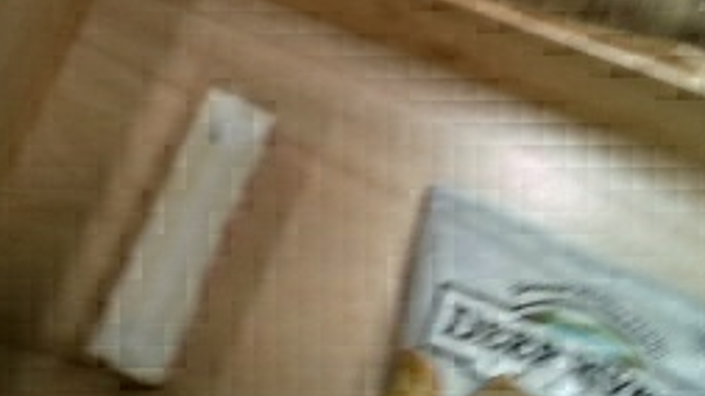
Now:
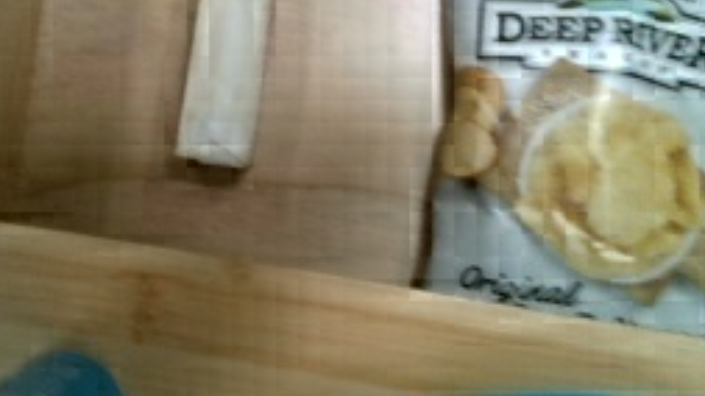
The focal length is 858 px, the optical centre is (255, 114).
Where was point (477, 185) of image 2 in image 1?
out of view
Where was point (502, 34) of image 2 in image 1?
[454, 328]
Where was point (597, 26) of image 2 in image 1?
[554, 351]
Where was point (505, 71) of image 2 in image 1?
[447, 368]
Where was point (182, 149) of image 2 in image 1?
[94, 348]
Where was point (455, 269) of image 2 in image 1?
out of view
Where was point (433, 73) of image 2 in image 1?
[379, 339]
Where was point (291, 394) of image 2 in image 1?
out of view
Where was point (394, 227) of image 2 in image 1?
out of view
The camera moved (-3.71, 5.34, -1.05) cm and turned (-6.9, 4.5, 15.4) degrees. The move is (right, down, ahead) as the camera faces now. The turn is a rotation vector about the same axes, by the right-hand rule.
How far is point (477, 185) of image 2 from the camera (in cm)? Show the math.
Match in image 1: out of view, so can't triangulate
Depth ≈ 33.7 cm
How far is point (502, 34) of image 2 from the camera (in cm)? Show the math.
Match in image 1: (454, 328)
Lens distortion: small
With the camera's turn undone = (454, 328) rotated by (6.9, -4.5, -15.4) degrees = (416, 170)
Disparity in y = 170 - 34 = 136 px
Pixels from centre = 170 - 114 = 56 px
Depth = (focal length * move down - pixels from centre * move ahead) / disparity = (858 * 5.34 - 56 * (-1.05)) / 136 = (4581.72 - (-58.8)) / 136 = 4640.52 / 136 = 34.1 cm
